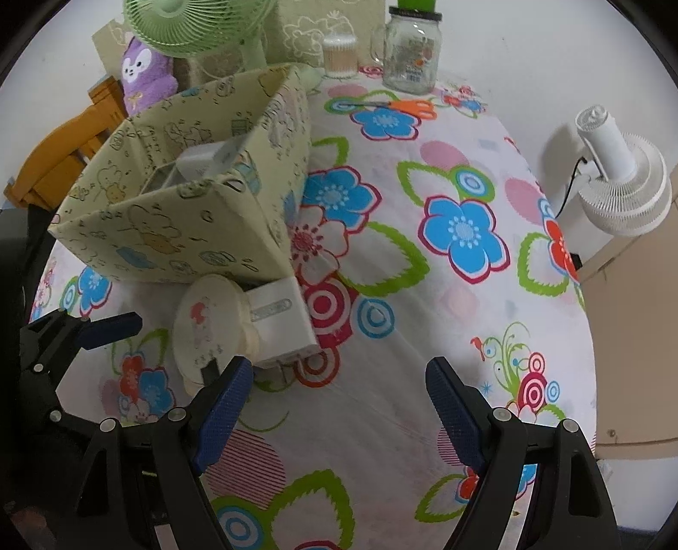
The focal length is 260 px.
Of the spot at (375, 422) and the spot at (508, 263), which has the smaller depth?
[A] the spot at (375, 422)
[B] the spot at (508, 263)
A
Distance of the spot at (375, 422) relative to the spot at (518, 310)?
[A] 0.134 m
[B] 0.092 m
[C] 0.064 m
A
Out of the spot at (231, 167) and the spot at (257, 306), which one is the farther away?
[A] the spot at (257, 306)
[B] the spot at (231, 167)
A
